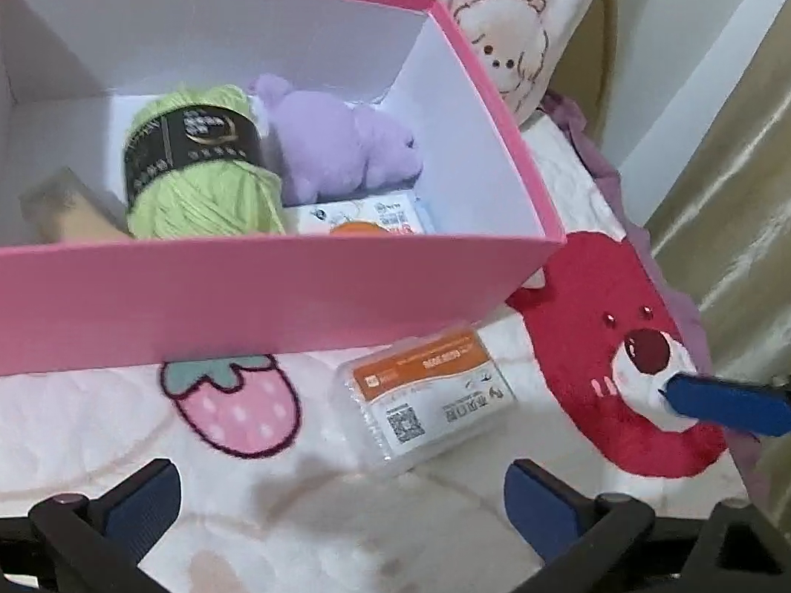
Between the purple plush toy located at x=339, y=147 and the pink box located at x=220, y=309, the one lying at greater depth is the purple plush toy.
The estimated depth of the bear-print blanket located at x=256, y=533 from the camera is 24 cm.
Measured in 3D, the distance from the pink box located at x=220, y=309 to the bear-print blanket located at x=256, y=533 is 10 cm.
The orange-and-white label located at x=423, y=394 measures 5 cm across.
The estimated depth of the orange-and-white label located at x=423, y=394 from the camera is 27 cm.
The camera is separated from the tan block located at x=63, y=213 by 25 cm.
